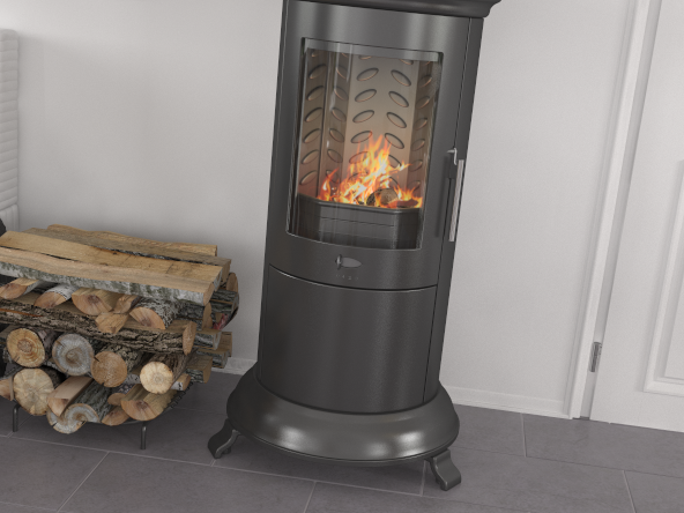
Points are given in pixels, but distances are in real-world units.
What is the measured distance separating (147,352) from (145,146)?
2.20ft

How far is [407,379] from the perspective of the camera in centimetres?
239

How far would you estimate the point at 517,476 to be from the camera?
2514mm

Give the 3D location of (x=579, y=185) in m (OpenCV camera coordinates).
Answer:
(0.64, -0.19, 2.76)

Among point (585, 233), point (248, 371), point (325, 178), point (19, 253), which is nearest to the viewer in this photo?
point (325, 178)

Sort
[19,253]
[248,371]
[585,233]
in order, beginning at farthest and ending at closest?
1. [585,233]
2. [248,371]
3. [19,253]

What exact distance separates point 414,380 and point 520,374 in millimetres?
609

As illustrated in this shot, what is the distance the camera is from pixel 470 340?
2903 millimetres

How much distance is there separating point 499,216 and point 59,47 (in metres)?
1.30

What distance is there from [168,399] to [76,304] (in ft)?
1.09

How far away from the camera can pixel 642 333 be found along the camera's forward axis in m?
2.83

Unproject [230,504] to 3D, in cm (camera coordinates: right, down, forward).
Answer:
(-25, 55, 226)

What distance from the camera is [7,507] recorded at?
2163 millimetres

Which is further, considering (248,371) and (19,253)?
(248,371)

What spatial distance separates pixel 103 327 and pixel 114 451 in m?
0.34

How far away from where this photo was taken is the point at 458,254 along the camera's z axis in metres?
2.85

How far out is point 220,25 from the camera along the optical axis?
2.79m

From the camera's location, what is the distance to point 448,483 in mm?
2409

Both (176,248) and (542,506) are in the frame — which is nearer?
(542,506)

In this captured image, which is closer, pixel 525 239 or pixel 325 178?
pixel 325 178

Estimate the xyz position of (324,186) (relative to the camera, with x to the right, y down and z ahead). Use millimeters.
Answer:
(-39, -153, 2255)

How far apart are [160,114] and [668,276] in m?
1.47

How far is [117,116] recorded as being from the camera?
2.89 meters
